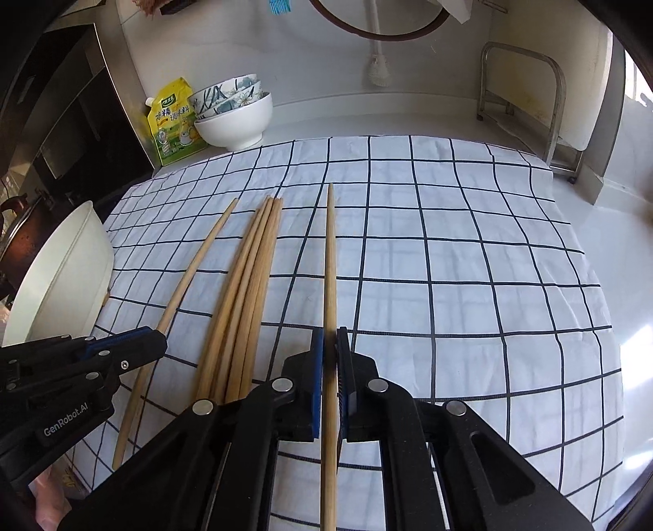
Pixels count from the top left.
Input: The spot at pixel x=537, y=269 or the spot at pixel x=314, y=369: which one is farther away from the camera?
Output: The spot at pixel x=537, y=269
Input: Please compare the spot at pixel x=315, y=212 and the spot at pixel x=392, y=90 and say which is nearer to the camera.
Output: The spot at pixel x=315, y=212
Input: I'm trying to tell which is farther from the camera, the spot at pixel x=388, y=487 or the spot at pixel x=386, y=69.
Output: The spot at pixel x=386, y=69
Input: From the spot at pixel x=386, y=69, how far is the spot at pixel x=392, y=90? (Unit: centimeters) A rough figure will do.
Output: 5 cm
